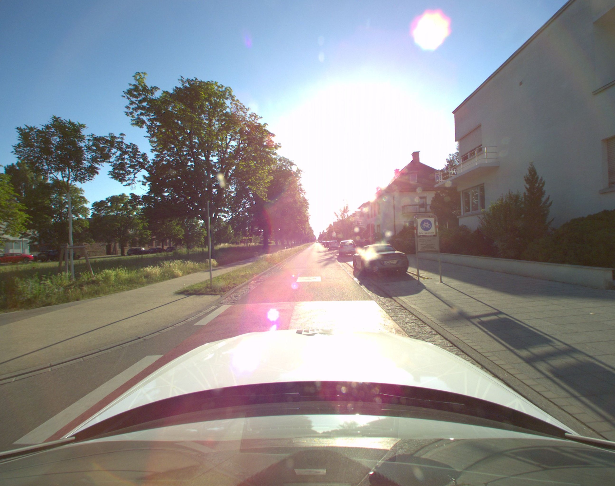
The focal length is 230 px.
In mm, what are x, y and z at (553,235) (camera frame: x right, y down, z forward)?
(7625, -201, 7256)

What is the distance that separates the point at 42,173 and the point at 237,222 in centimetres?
2637

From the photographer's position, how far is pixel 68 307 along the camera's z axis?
18.8 feet

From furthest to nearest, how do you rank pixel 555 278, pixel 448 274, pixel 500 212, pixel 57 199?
1. pixel 57 199
2. pixel 500 212
3. pixel 448 274
4. pixel 555 278

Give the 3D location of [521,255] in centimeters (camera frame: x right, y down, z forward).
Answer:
(707, 46, 775)

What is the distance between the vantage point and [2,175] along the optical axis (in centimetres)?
2258

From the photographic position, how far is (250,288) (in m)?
8.23

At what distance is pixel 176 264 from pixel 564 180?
1730 centimetres

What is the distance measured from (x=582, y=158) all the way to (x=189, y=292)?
14.2m

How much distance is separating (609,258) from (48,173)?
16534 mm

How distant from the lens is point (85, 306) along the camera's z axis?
5782 mm

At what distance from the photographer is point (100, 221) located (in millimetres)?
38844

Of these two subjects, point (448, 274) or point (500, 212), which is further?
point (500, 212)

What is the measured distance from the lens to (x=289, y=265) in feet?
50.4

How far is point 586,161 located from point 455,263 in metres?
5.50

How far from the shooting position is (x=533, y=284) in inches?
238

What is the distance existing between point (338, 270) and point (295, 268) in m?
3.00

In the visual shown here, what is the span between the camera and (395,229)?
101 feet

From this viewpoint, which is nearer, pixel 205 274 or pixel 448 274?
pixel 448 274

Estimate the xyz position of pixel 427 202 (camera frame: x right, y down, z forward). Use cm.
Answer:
(1530, -513, 3053)

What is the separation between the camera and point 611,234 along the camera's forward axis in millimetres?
5943

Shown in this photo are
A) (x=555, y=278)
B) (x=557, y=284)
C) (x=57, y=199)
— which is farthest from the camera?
(x=57, y=199)

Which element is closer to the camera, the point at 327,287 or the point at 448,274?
the point at 327,287
